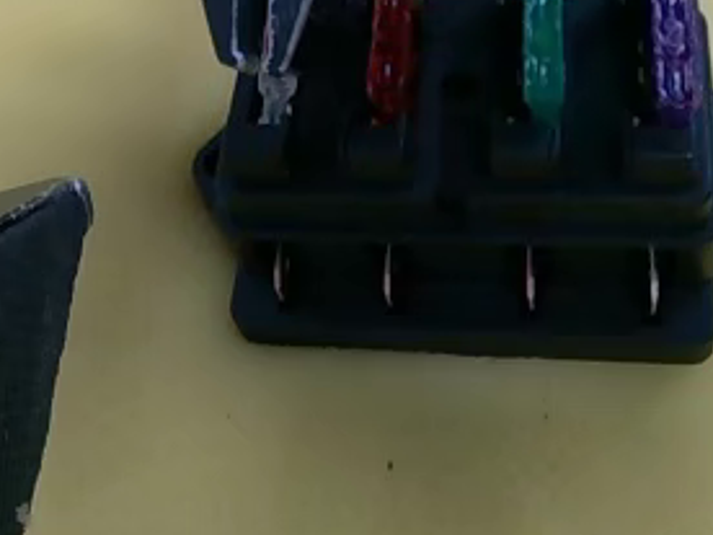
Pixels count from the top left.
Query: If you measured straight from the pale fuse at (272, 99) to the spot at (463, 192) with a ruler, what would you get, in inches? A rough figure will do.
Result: 1 in
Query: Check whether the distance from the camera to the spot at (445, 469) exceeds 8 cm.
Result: yep
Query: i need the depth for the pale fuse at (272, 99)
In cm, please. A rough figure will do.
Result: 12 cm
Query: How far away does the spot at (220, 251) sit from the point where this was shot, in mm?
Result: 148 mm
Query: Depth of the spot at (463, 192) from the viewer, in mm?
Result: 119 mm
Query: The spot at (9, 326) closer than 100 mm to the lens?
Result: yep
